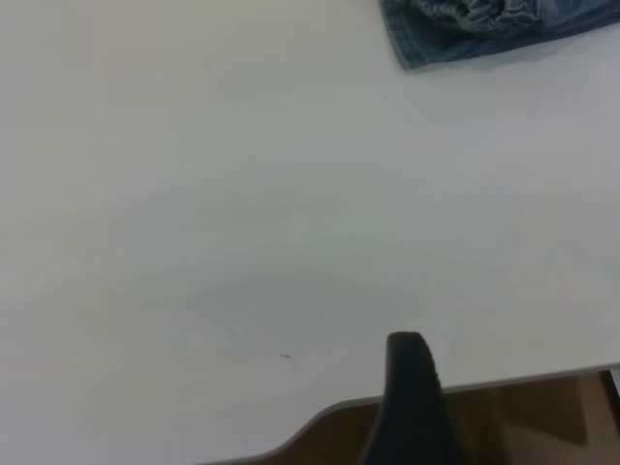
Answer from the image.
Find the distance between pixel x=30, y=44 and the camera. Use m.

About 0.490 m

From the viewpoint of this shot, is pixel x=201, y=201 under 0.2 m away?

No

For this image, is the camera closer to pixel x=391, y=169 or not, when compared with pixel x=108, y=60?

Yes

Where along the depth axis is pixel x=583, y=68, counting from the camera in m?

About 0.442 m

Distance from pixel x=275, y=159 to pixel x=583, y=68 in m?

About 0.237 m

